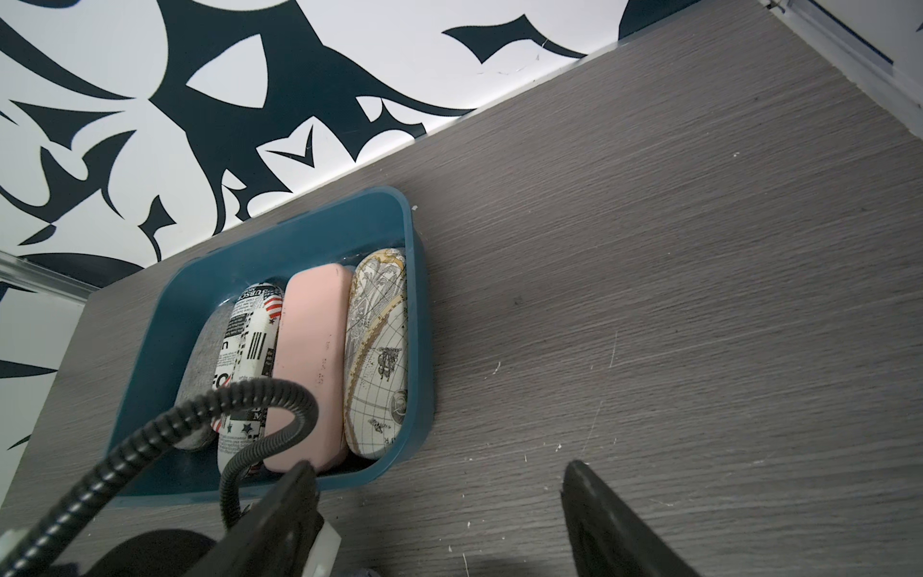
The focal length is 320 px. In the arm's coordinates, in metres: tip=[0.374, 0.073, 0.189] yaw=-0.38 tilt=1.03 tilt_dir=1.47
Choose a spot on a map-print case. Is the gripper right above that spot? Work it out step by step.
Map-print case: pixel (377, 350)
Where the gripper would land: (544, 480)
Error right in the picture: about -0.102 m
Error up in the picture: about 0.080 m
Picture right, in the arm's axes = (cos(yaw), sin(yaw)) = (cos(-0.38), sin(-0.38)) = (0.929, -0.371)
Picture up, in the arm's axes = (-sin(yaw), cos(yaw)) = (0.371, 0.929)
Move = error right * picture right + error up * picture up = -0.102 * (0.929, -0.371) + 0.080 * (0.371, 0.929) = (-0.065, 0.112) m
New position = tip + move = (0.374, 0.073) + (-0.065, 0.112) = (0.309, 0.185) m
Length of the move = sqrt((-0.065)^2 + 0.112^2) = 0.129 m
Lined up (within 0.02 m)? 0.129 >= 0.02, so no
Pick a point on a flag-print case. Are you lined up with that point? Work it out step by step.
Flag-print case: pixel (250, 341)
Where the gripper would land: (544, 480)
Error right in the picture: about -0.238 m
Error up in the picture: about 0.104 m
Picture right, in the arm's axes = (cos(yaw), sin(yaw)) = (cos(-0.38), sin(-0.38)) = (0.929, -0.371)
Picture up, in the arm's axes = (-sin(yaw), cos(yaw)) = (0.371, 0.929)
Move = error right * picture right + error up * picture up = -0.238 * (0.929, -0.371) + 0.104 * (0.371, 0.929) = (-0.183, 0.185) m
New position = tip + move = (0.374, 0.073) + (-0.183, 0.185) = (0.191, 0.258) m
Length of the move = sqrt((-0.183)^2 + 0.185^2) = 0.260 m
Lined up (within 0.02 m)? 0.260 >= 0.02, so no
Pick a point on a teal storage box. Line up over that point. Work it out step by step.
Teal storage box: pixel (150, 341)
Where the gripper would land: (544, 480)
Error right in the picture: about -0.412 m
Error up in the picture: about 0.128 m
Picture right, in the arm's axes = (cos(yaw), sin(yaw)) = (cos(-0.38), sin(-0.38)) = (0.929, -0.371)
Picture up, in the arm's axes = (-sin(yaw), cos(yaw)) = (0.371, 0.929)
Move = error right * picture right + error up * picture up = -0.412 * (0.929, -0.371) + 0.128 * (0.371, 0.929) = (-0.335, 0.272) m
New position = tip + move = (0.374, 0.073) + (-0.335, 0.272) = (0.039, 0.345) m
Length of the move = sqrt((-0.335)^2 + 0.272^2) = 0.432 m
Lined up before moving (within 0.02 m)? 0.432 >= 0.02, so no
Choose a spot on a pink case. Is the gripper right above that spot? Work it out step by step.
Pink case: pixel (308, 360)
Where the gripper would land: (544, 480)
Error right in the picture: about -0.169 m
Error up in the picture: about 0.081 m
Picture right, in the arm's axes = (cos(yaw), sin(yaw)) = (cos(-0.38), sin(-0.38)) = (0.929, -0.371)
Picture up, in the arm's axes = (-sin(yaw), cos(yaw)) = (0.371, 0.929)
Move = error right * picture right + error up * picture up = -0.169 * (0.929, -0.371) + 0.081 * (0.371, 0.929) = (-0.127, 0.138) m
New position = tip + move = (0.374, 0.073) + (-0.127, 0.138) = (0.247, 0.211) m
Length of the move = sqrt((-0.127)^2 + 0.138^2) = 0.188 m
Lined up (within 0.02 m)? 0.188 >= 0.02, so no
